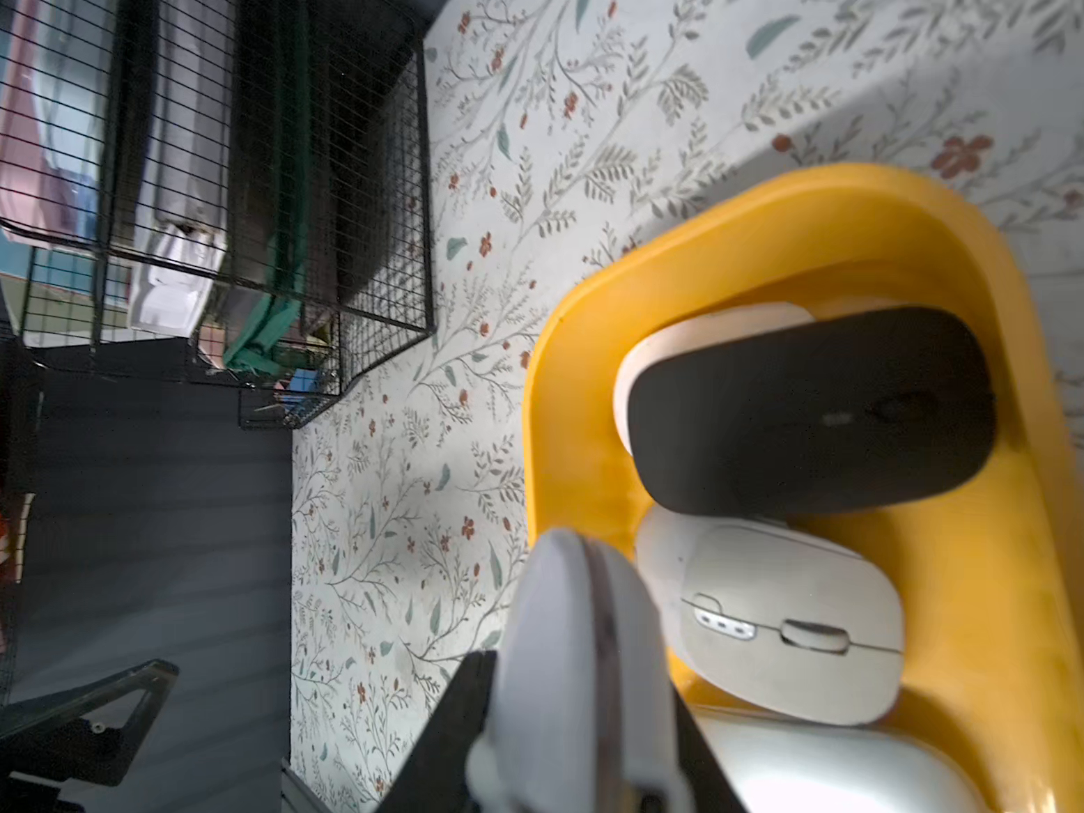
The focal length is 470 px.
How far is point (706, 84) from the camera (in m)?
0.226
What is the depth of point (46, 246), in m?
0.390
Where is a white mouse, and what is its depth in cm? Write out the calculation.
Position in the image: (777, 611)
Opposite edges: (741, 698), (792, 530)
Span in pixels = √((792 − 741)² + (698 − 530)²) = 176 px
Real span ≈ 5.9 cm
Distance = focal length × real span / span in pixels = 470 × 5.9 / 176 = 15.8 cm
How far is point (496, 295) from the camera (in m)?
0.343
